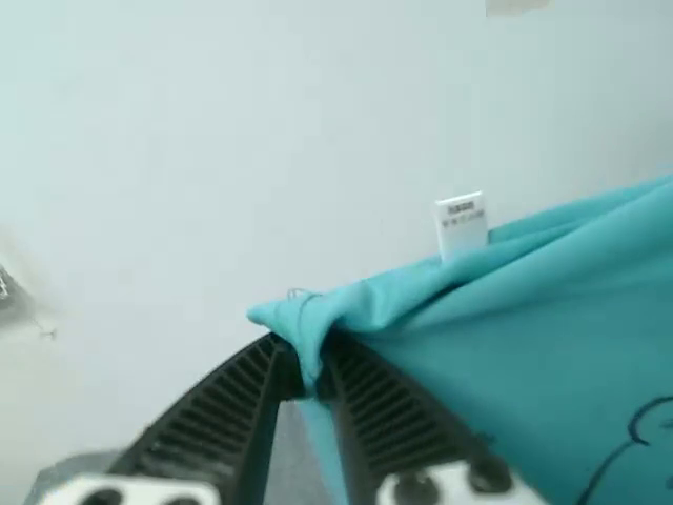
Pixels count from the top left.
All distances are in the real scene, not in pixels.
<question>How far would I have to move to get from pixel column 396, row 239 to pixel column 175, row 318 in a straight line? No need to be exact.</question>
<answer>21 centimeters</answer>
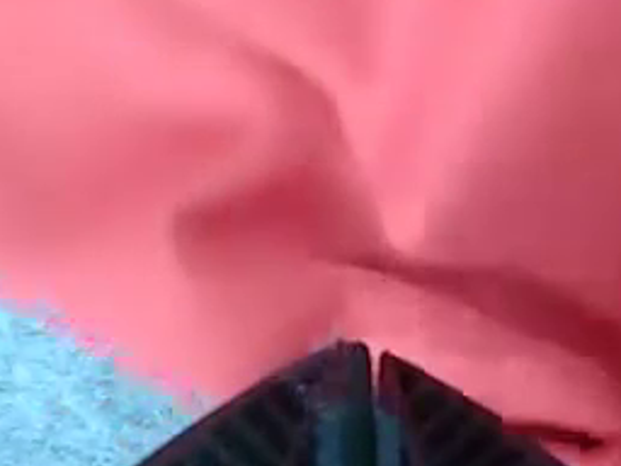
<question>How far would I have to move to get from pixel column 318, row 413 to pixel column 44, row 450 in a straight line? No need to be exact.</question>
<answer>10 centimeters</answer>
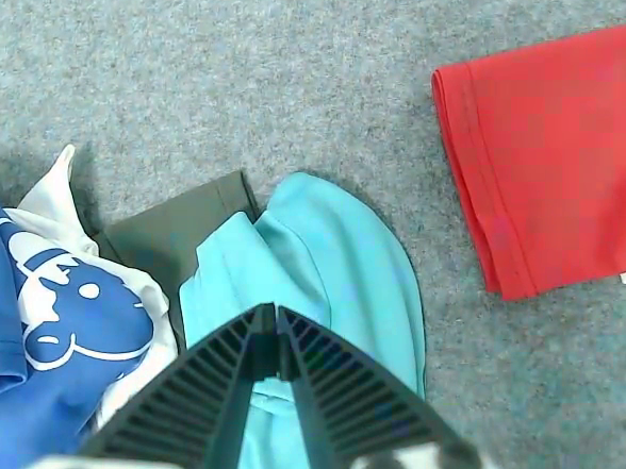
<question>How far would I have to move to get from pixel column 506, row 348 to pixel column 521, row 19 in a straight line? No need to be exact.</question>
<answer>19 centimeters</answer>
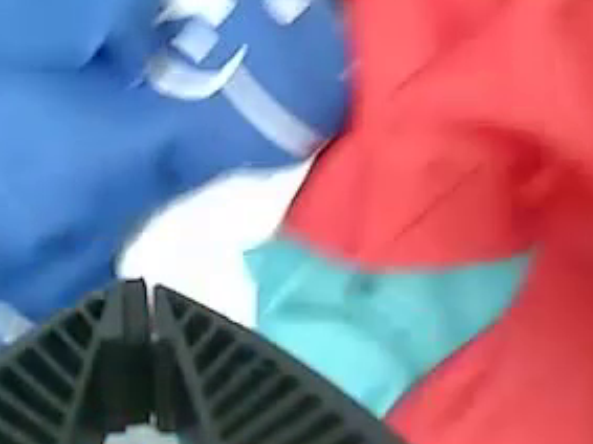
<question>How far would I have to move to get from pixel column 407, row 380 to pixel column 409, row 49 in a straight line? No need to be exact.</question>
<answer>9 centimeters</answer>
